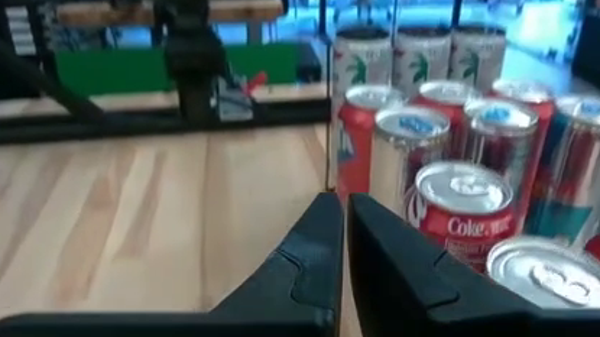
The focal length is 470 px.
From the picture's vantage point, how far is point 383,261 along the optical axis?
7.4 centimetres

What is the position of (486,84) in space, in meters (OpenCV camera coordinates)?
(0.193, -0.087, 0.477)

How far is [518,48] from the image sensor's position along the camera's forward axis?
12.953 feet

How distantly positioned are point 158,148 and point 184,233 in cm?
21.8

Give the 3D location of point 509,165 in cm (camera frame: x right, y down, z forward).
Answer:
(14.9, -0.2, 33.1)

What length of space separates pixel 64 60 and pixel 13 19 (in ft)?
0.897

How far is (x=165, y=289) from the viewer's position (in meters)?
0.441

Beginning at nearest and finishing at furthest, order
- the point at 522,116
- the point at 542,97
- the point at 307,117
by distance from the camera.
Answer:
the point at 522,116 < the point at 542,97 < the point at 307,117

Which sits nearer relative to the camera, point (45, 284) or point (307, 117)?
point (45, 284)

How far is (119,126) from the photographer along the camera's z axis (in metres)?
0.705

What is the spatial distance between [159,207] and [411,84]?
0.317 metres

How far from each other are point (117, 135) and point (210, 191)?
221 mm

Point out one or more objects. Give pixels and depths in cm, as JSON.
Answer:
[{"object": "cans", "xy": [485, 175], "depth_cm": 28.1}]

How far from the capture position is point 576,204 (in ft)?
1.153

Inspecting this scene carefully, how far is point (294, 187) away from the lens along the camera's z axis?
1.947ft

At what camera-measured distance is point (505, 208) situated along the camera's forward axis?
0.833 ft

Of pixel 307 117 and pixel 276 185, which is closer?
pixel 276 185

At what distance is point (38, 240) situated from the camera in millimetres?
504
